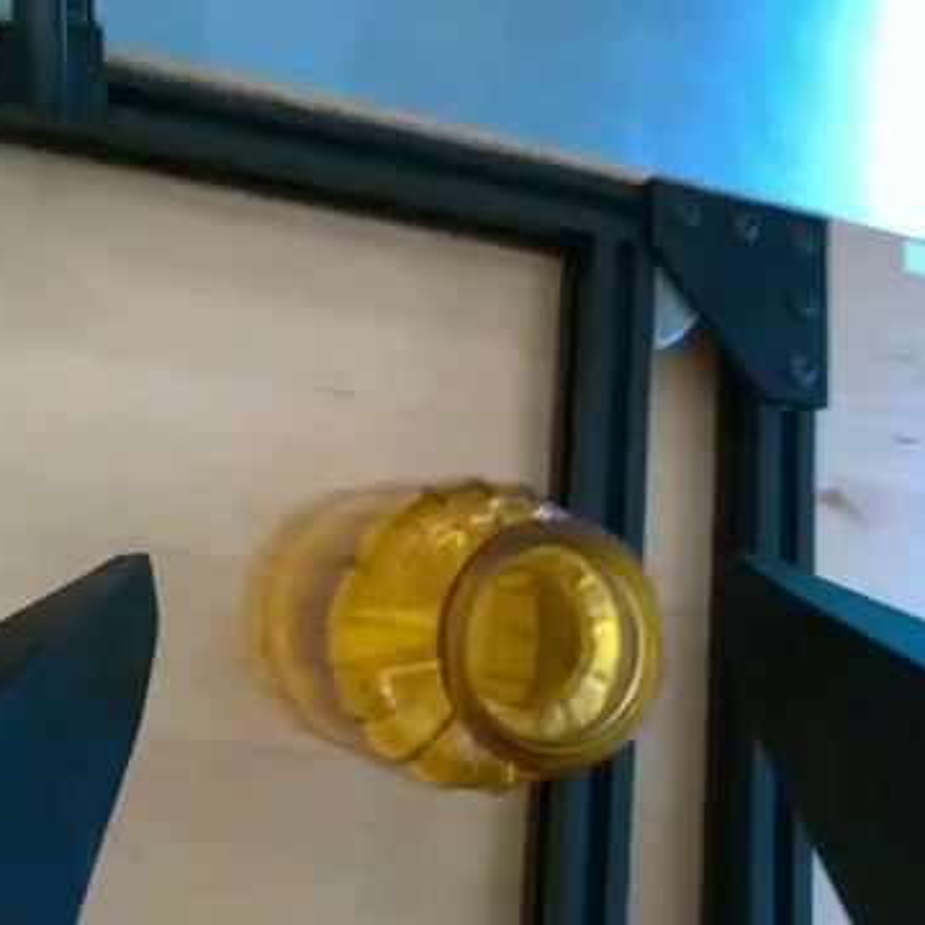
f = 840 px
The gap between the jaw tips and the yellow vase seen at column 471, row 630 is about 0.018 meters.
